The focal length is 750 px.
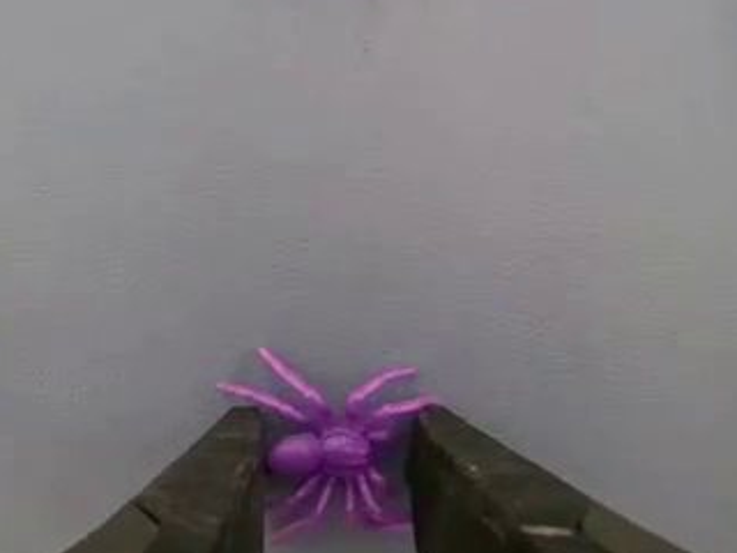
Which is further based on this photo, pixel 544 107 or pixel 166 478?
pixel 544 107

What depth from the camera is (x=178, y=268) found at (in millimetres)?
102

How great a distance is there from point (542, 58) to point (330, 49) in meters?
0.028

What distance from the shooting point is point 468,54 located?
10.4cm

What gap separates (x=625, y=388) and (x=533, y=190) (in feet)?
0.101

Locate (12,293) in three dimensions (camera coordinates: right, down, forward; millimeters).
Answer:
(-50, 2, 100)

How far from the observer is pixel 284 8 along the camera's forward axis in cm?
10.1

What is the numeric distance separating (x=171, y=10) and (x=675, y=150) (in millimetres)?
70

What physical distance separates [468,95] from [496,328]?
3.2cm

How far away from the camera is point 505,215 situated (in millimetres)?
106

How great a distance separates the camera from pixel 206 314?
0.337 ft

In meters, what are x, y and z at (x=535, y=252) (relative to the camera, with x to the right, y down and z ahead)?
(0.022, -0.003, 0.107)

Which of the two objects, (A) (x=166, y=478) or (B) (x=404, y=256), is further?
(B) (x=404, y=256)

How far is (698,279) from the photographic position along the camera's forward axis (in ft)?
0.358

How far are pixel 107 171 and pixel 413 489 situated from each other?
0.197 ft

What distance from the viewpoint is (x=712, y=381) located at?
0.362ft

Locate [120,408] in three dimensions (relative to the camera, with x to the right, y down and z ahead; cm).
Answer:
(-3.5, 1.9, 10.2)

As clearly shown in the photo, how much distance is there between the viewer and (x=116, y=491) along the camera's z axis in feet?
0.339

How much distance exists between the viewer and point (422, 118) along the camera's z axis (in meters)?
0.104

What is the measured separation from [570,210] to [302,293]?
0.125 ft
